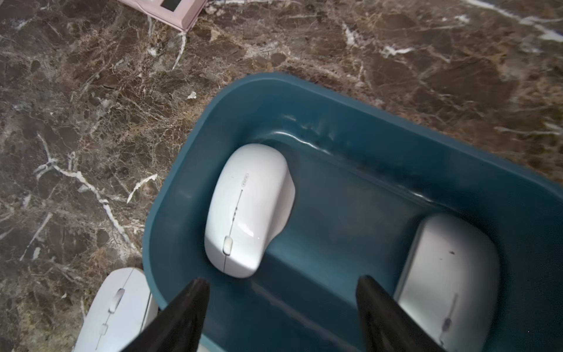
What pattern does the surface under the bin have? It has a brown marble pattern with white veins.
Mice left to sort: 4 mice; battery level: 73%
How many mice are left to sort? There are 4 mice left to sort.
Work out how far the box at 182,189 is from the camera's viewpoint. In cm, please. around 14.4 cm
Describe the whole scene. A dark teal plastic bin sits on a brown marble-look surface, with two white computer mice inside it. Another white mouse lies outside the bin at the lower left, and part of a pink object shows at the top edge. Two dark, blurry gripper fingers reach in from the bottom.
Give the range difference of the point at 52,82 relative to the point at 366,297. In cm, please. around 17.2 cm
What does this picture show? Two white computer mice lie in a dark teal plastic bin on a brown marble-patterned surface, with another white mouse outside the bin.
